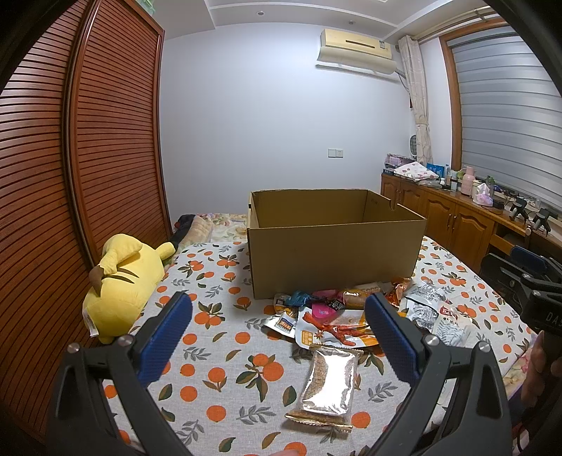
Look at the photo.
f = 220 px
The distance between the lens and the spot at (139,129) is 859 mm.
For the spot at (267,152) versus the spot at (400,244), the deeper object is the spot at (267,152).
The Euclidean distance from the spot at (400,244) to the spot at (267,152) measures 1981 mm.
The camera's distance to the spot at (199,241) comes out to 1010 mm.
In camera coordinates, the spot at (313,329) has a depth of 252 mm.
